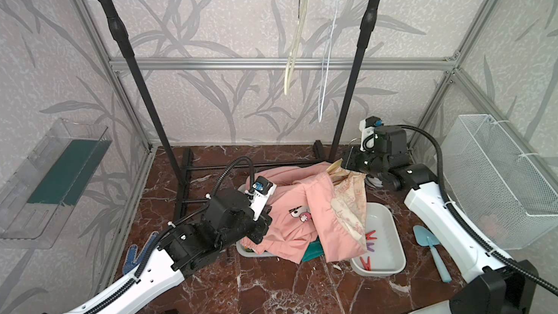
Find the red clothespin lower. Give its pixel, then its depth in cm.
(366, 265), 88.2 cm
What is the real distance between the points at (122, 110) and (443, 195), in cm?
108.9
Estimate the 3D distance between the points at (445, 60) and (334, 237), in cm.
73.0
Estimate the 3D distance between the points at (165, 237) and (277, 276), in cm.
48.1
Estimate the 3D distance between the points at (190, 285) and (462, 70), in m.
1.151
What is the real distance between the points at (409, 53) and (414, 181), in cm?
62.3
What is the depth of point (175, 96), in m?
1.085
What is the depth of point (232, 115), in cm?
115.9
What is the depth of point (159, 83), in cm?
103.7
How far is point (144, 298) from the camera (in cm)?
44.7
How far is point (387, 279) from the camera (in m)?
0.866
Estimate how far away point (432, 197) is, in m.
0.519
